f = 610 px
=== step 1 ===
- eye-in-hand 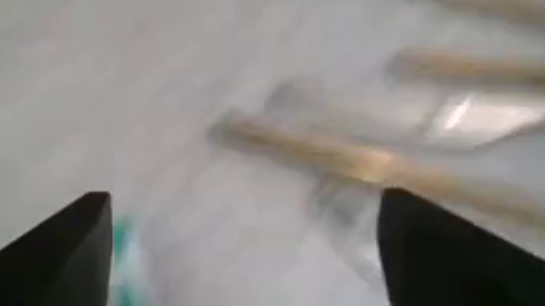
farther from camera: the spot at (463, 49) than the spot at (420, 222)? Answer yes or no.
Yes.
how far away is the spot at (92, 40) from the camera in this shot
About 23.3 cm.
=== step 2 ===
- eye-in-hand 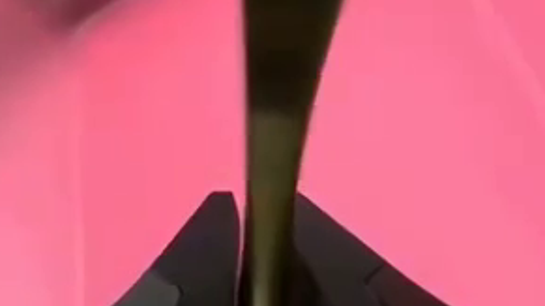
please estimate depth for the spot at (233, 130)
About 23.1 cm.
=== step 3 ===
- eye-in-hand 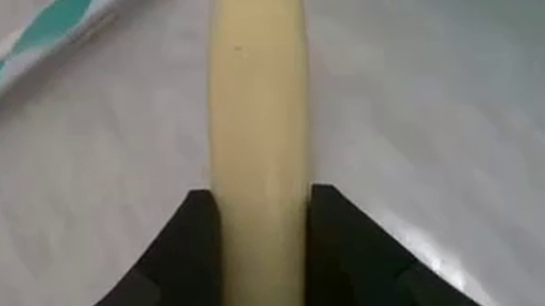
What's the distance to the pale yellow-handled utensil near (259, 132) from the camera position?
About 10.0 cm.
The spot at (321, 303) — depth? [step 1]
About 21.7 cm.
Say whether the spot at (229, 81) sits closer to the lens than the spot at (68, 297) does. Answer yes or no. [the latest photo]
Yes.
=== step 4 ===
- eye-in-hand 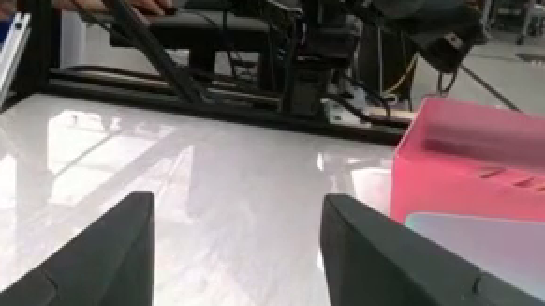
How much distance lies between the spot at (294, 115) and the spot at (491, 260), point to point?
About 40.4 cm.
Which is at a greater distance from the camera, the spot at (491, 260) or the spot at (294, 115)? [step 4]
The spot at (294, 115).
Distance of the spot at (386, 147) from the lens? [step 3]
About 14.5 cm.
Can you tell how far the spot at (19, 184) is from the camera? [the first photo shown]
About 20.7 cm.
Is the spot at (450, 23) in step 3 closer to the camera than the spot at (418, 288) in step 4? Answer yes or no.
No.
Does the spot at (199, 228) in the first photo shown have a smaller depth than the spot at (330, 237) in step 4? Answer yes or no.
No.
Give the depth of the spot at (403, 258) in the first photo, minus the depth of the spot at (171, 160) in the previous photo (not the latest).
-5.1 cm.
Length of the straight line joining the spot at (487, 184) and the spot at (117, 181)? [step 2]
About 13.3 cm.
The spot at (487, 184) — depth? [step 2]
About 19.3 cm.
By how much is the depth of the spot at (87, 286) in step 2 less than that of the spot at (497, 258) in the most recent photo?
24.4 cm.
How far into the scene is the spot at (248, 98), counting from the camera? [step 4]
About 88.2 cm.
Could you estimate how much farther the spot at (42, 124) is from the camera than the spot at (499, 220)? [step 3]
About 2.7 cm.
